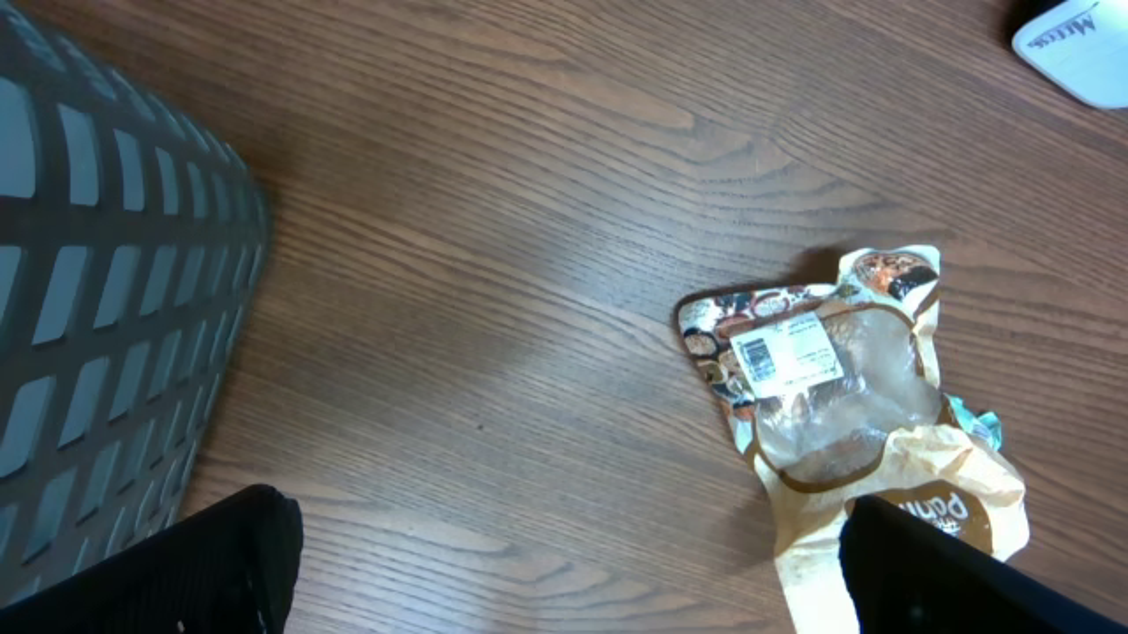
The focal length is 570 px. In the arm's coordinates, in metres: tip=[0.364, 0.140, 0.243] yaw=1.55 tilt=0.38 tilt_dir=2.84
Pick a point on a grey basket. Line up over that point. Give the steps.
Grey basket: pixel (134, 219)
Spot straight below the gripper: (519, 335)
Offset right in the image ≈ -0.115 m
Offset up in the image ≈ 0.055 m
Image right, in the arm's axes = (cos(yaw), sin(yaw)) = (cos(1.55), sin(1.55)) = (0.021, 1.000)
Image up, in the arm's axes = (-sin(yaw), cos(yaw)) = (-1.000, 0.021)
Move = offset right · image right + offset up · image up = -0.115 · (0.021, 1.000) + 0.055 · (-1.000, 0.021) = (-0.057, -0.114) m
Target = tip + move = (0.364, 0.140) + (-0.057, -0.114) = (0.307, 0.026) m
Length of the move = √((-0.057)² + (-0.114)²) = 0.127 m
Lined up before moving (within 0.02 m)? 0.127 ≥ 0.02, so no
